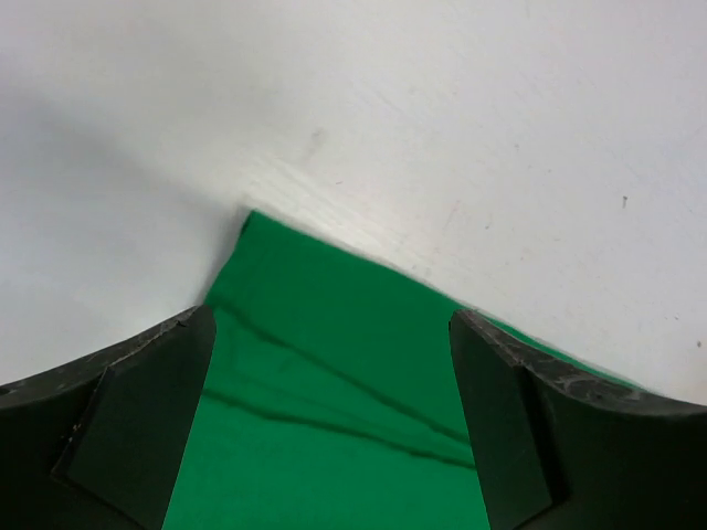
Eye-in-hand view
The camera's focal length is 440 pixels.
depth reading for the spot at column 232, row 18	22.8 centimetres
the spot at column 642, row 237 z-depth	37.7 centimetres
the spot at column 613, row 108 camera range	33.5 centimetres
